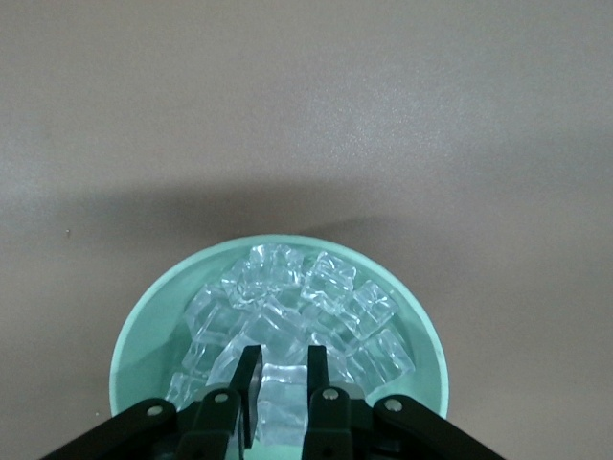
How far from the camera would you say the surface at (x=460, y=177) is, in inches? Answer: 7.3 in
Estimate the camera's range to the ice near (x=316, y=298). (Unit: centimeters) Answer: 17.3 cm
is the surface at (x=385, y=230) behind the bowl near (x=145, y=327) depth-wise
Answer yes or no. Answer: Yes
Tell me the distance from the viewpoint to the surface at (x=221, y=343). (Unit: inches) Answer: 7.0 in
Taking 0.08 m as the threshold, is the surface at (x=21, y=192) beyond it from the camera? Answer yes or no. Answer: Yes
